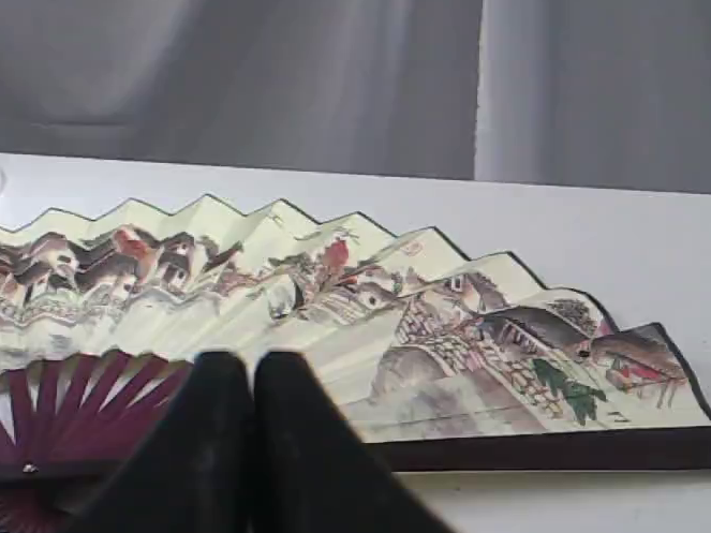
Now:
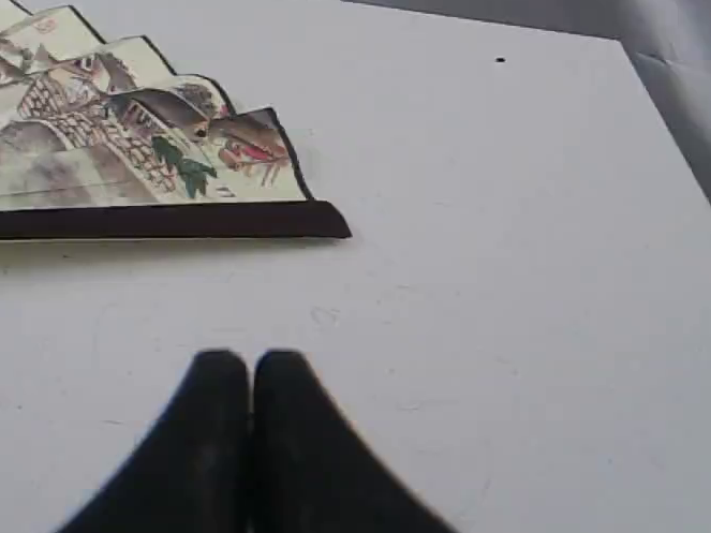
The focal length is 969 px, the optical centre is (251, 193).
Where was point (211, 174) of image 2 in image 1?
[600, 397]
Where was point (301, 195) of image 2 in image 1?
[706, 419]
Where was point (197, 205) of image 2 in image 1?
[590, 432]
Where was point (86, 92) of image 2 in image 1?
[458, 313]
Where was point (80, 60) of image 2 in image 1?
[449, 281]
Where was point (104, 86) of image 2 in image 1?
[475, 306]
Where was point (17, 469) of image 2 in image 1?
out of view
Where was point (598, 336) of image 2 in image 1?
out of view
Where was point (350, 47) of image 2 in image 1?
out of view
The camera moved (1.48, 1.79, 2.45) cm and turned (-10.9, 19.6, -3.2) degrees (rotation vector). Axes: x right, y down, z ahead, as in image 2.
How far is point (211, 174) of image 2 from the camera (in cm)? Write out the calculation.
Same point in image 1: (600, 397)
Lens distortion: small
With the camera's turn undone = (600, 397) rotated by (10.9, -19.6, 3.2) degrees = (244, 211)
Parallax in y = 211 - 174 = 37 px
Pixels from centre = 211 - 193 = 18 px
Depth = (focal length * move down - pixels from centre * move ahead) / parallax = (969 * 1.79 - 18 * 2.45) / 37 = (1734.51 - 44.1) / 37 = 1690.41 / 37 = 45.7 cm
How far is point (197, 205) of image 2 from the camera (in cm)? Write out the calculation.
Same point in image 1: (590, 432)
Lens distortion: small
With the camera's turn undone = (590, 432) rotated by (10.9, -19.6, 3.2) degrees = (233, 242)
Parallax in y = 242 - 205 = 37 px
Pixels from centre = 242 - 193 = 49 px
Depth = (focal length * move down - pixels from centre * move ahead) / parallax = (969 * 1.79 - 49 * 2.45) / 37 = (1734.51 - 120.05) / 37 = 1614.46 / 37 = 43.6 cm
